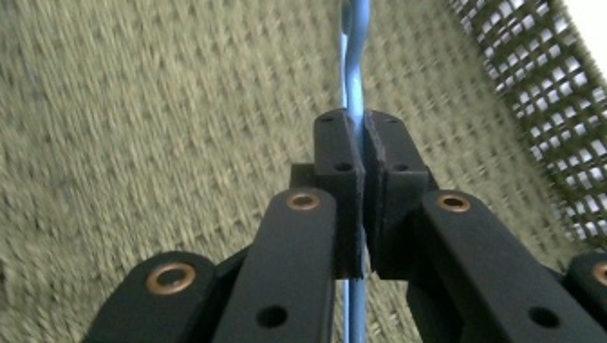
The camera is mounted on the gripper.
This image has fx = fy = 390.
**Question:** i need the depth for pixel (214, 248)
**Answer:** Roughly 189 millimetres.

**Question:** i need the depth for pixel (120, 6)
**Answer:** Roughly 221 millimetres.

**Question:** i need the depth for pixel (161, 271)
**Answer:** Roughly 65 millimetres.

**Question:** i need the depth for pixel (120, 118)
**Answer:** Roughly 204 millimetres.

**Question:** i need the depth for pixel (445, 325)
**Answer:** Roughly 72 millimetres.

**Question:** i need the depth for pixel (432, 125)
**Answer:** Roughly 228 millimetres.

